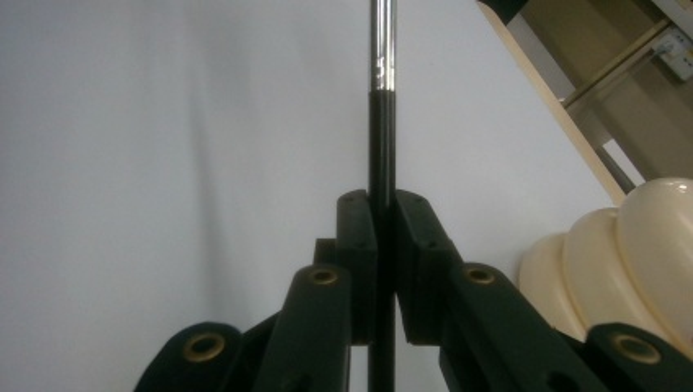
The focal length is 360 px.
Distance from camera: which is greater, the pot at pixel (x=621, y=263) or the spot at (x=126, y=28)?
the spot at (x=126, y=28)
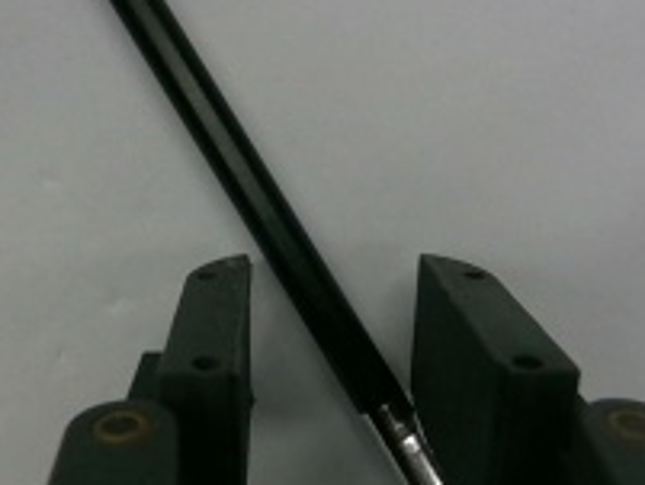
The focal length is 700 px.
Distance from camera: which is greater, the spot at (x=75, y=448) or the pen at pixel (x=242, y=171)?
the pen at pixel (x=242, y=171)
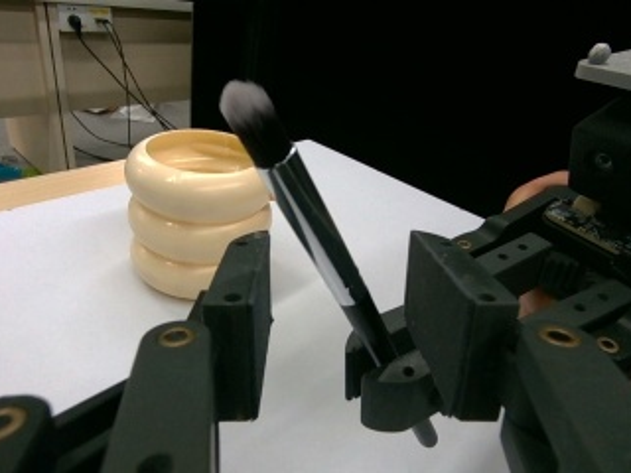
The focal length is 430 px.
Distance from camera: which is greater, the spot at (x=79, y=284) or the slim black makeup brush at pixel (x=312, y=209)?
the spot at (x=79, y=284)
